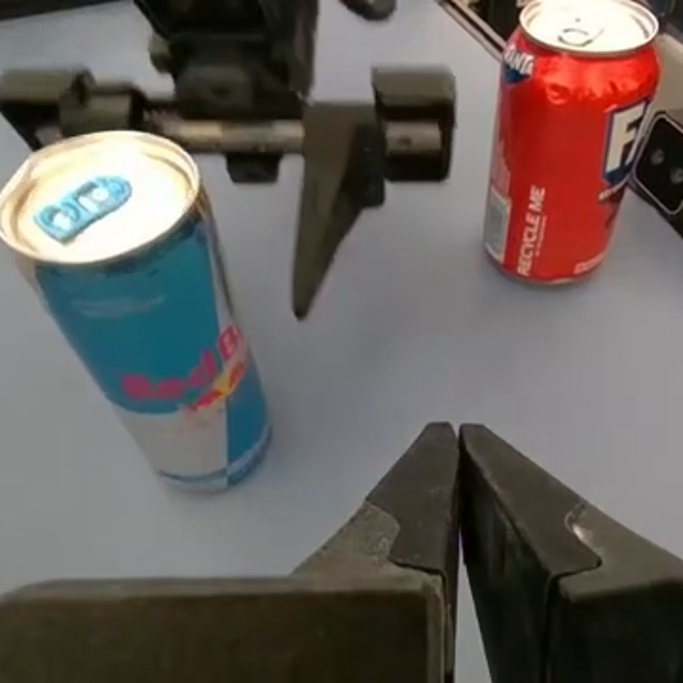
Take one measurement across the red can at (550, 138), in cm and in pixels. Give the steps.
True size ≈ 5.9 cm
Opposite edges: (496, 132), (636, 148)
Size in pixels = sqrt((636 - 496)^2 + (148 - 132)^2) = 141 px
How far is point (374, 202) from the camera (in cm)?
26.9
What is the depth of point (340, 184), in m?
0.23
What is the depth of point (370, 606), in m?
0.04
